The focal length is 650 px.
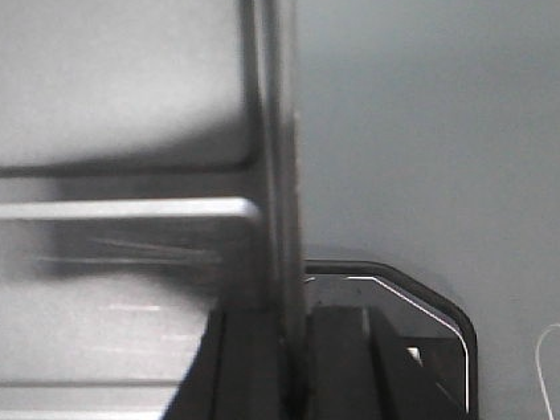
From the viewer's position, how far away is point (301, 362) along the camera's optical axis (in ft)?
0.350

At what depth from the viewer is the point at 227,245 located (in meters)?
0.132

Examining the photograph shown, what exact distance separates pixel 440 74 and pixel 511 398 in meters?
0.489

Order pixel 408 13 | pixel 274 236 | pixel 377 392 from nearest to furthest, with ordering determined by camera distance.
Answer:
pixel 377 392, pixel 274 236, pixel 408 13

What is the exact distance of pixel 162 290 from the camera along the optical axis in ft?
0.450

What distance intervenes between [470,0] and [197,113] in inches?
36.08

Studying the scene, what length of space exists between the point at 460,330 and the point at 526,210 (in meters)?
0.255

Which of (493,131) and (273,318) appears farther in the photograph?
(493,131)

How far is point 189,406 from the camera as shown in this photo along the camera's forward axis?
8.9cm

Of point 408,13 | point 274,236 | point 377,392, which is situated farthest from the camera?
point 408,13

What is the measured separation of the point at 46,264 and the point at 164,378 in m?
0.035

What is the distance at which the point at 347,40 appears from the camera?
95.5 cm

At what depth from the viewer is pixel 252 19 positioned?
125 mm

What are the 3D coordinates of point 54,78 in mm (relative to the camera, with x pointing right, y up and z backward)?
(-44, 26, -129)

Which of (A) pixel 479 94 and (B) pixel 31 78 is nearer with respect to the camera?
(B) pixel 31 78

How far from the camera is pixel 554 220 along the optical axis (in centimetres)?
98.5

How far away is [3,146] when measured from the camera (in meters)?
0.135

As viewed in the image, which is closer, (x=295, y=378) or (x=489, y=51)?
(x=295, y=378)

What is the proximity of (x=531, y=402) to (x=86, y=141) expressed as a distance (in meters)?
0.983

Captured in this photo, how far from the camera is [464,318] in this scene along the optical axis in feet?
2.768

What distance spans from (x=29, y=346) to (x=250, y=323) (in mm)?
59

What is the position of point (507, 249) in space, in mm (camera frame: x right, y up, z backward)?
(343, -59, -991)

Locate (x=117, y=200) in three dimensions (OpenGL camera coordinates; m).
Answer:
(-0.033, 0.002, -0.135)
